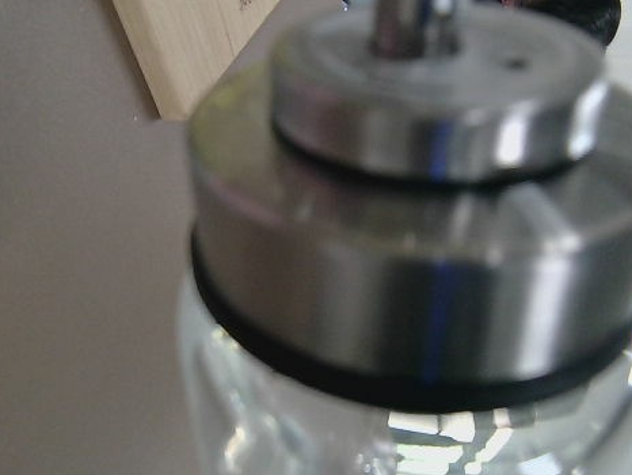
Question: Guess how far the spot at pixel x=102, y=71 is from the lens. In mm, please. Reply in plain English.
Answer: From where the picture was taken, the spot at pixel x=102, y=71 is about 301 mm away.

Question: Can you measure the spot at pixel x=7, y=48 to the spot at pixel x=102, y=71, in mm? Reply in plain English.
Answer: The distance from the spot at pixel x=7, y=48 to the spot at pixel x=102, y=71 is 55 mm.

Question: how far is it the spot at pixel x=171, y=258 to the spot at pixel x=0, y=61
In mm, please. Reply in plain English.
Answer: The 3D distance between the spot at pixel x=171, y=258 and the spot at pixel x=0, y=61 comes to 153 mm.

Question: What depth does the camera see the spot at pixel x=91, y=288 at, in mm? Reply in plain English.
Answer: From the lens, the spot at pixel x=91, y=288 is about 309 mm away.

Question: How much distance lies between the spot at pixel x=91, y=288 and the spot at pixel x=239, y=35, point to point, in mm? Reply in plain English.
Answer: Going straight from the spot at pixel x=91, y=288 to the spot at pixel x=239, y=35 covers 177 mm.

Question: how much further is the spot at pixel x=171, y=258 than the spot at pixel x=0, y=61 from the cam
In mm, please. Reply in plain English.
Answer: Compared with the spot at pixel x=0, y=61, the spot at pixel x=171, y=258 is farther from the lens by 125 mm.

Question: Is the spot at pixel x=7, y=48 in front of the spot at pixel x=239, y=35, as seen from the camera? True or false?
Answer: true

